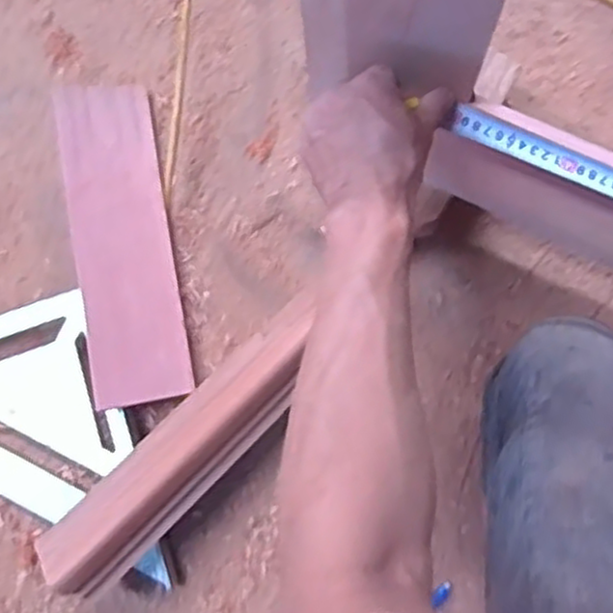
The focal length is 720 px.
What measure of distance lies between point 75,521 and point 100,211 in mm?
294

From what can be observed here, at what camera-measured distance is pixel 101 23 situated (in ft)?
2.762

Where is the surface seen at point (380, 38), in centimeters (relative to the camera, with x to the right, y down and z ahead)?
(5.3, -18.9, 48.4)

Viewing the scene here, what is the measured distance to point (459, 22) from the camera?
454mm

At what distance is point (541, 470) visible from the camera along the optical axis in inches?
20.47

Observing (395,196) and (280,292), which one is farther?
(280,292)

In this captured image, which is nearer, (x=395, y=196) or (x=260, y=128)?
(x=395, y=196)

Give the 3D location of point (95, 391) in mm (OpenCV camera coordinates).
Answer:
(-204, 79, 739)

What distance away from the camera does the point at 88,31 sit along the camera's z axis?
84.0cm

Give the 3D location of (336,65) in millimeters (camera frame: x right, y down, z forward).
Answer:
(24, -188, 540)

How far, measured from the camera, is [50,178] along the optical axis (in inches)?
31.75

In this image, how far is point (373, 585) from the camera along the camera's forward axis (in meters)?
0.347

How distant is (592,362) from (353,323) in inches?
11.15

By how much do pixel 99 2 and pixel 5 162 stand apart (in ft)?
0.727

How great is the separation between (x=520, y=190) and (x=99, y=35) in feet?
1.739

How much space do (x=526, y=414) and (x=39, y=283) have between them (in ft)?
1.701

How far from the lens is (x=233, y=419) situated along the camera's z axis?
2.274 ft

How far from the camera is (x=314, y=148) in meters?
0.500

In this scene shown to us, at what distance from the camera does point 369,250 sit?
0.445 metres

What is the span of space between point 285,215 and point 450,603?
1.368 ft
